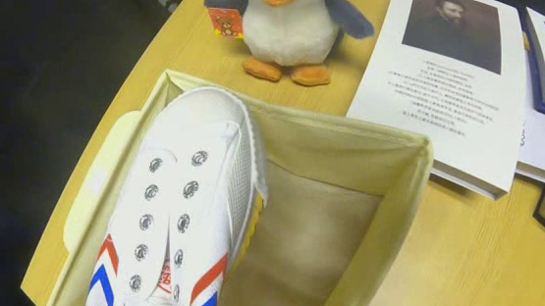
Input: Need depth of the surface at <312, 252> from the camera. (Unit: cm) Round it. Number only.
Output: 32
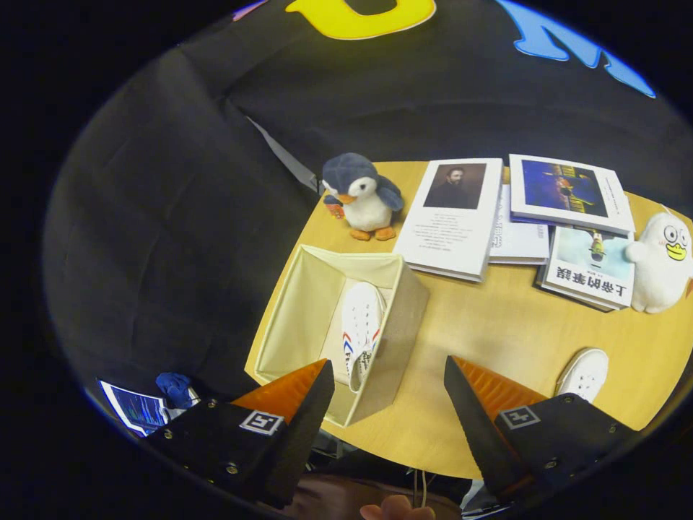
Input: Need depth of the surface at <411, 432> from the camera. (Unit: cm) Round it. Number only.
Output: 31
